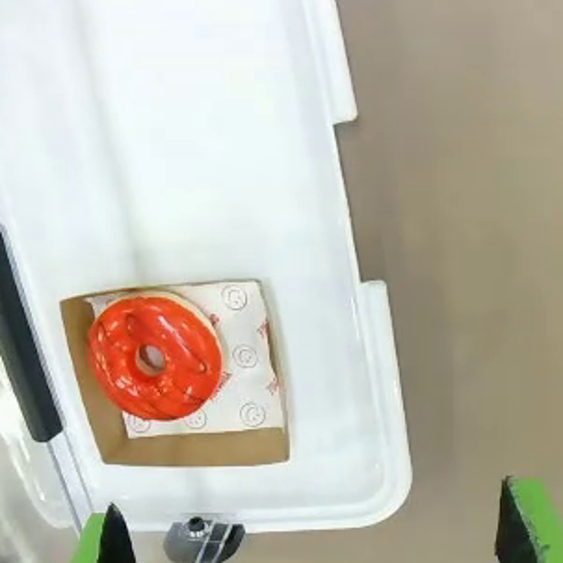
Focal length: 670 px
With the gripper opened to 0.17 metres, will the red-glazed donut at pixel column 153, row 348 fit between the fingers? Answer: Yes.
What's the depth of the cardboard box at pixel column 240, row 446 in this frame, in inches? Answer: 17.9 inches.
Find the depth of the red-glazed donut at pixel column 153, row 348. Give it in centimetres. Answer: 43.1 centimetres.
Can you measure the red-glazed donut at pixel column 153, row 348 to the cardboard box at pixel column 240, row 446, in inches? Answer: 3.6 inches.
